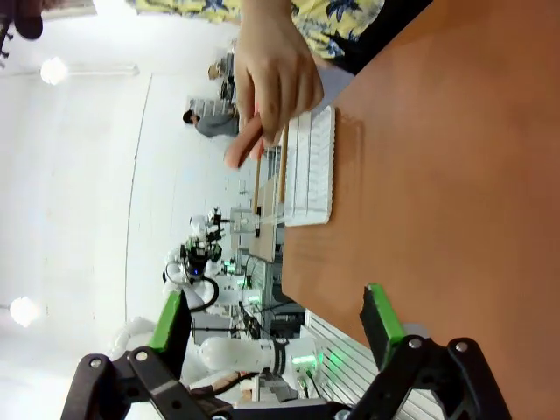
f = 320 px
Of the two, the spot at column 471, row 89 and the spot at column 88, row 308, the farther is the spot at column 88, row 308.
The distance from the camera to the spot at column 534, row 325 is 0.2 m.
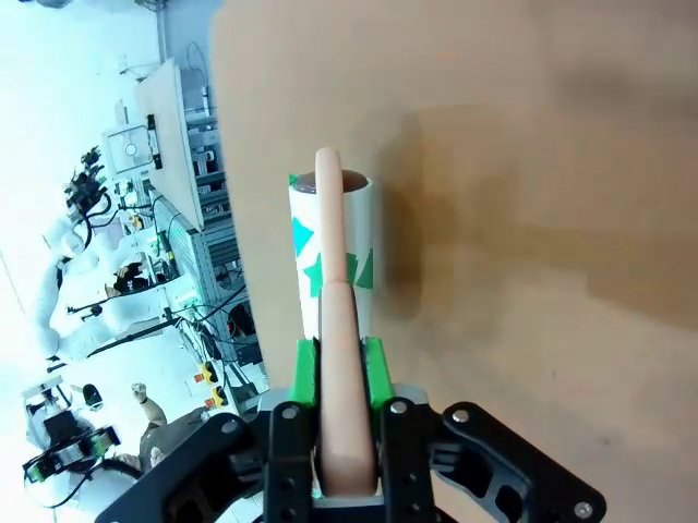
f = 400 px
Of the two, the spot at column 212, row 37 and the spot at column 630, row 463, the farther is the spot at column 212, row 37.
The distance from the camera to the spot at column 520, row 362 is 0.2 m.
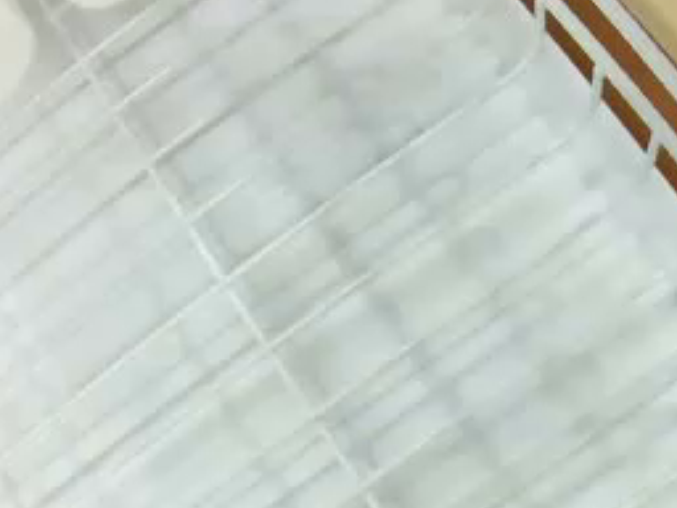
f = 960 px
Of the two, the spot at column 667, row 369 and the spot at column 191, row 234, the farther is the spot at column 191, row 234.
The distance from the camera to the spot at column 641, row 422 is 0.3 m.
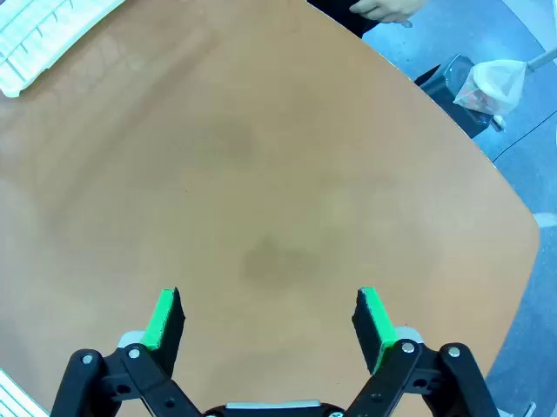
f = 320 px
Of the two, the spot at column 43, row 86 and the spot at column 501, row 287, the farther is the spot at column 501, row 287.
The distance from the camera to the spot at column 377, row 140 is 0.3 m.
